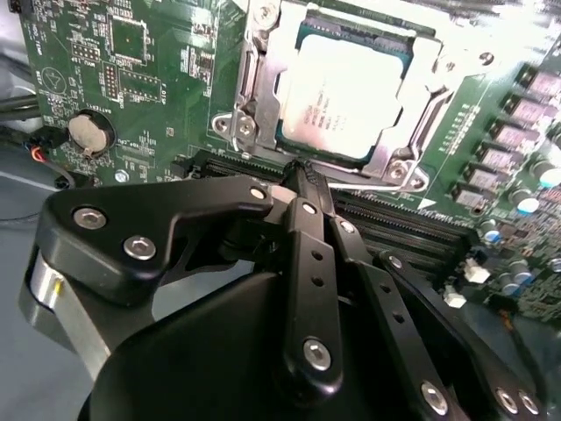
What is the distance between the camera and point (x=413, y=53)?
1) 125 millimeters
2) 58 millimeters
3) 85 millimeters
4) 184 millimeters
1)
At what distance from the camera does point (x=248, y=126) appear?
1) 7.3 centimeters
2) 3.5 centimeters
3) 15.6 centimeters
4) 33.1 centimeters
3)
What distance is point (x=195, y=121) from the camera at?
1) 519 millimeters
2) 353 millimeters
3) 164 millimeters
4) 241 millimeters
3)
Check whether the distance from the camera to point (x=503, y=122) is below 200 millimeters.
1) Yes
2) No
1)
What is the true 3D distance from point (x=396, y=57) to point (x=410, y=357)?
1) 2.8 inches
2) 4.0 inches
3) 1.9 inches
2)
